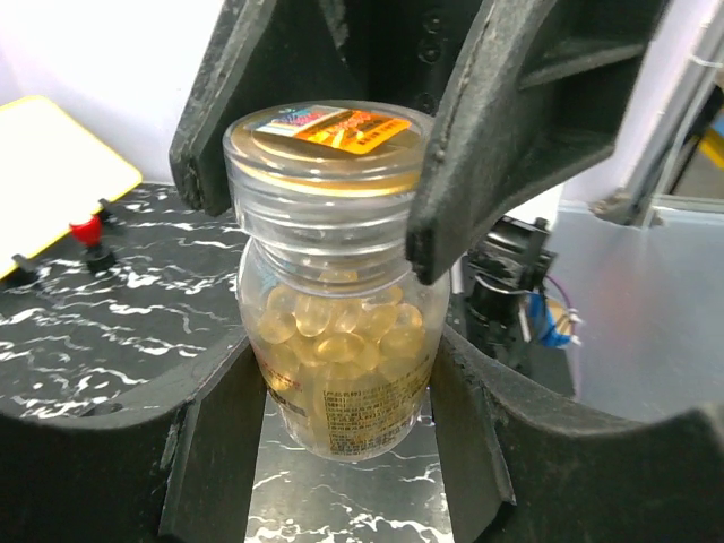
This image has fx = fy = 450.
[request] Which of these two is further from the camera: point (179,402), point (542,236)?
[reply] Point (542,236).
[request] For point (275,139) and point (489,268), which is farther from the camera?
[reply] Point (489,268).
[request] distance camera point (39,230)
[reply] 606 millimetres.
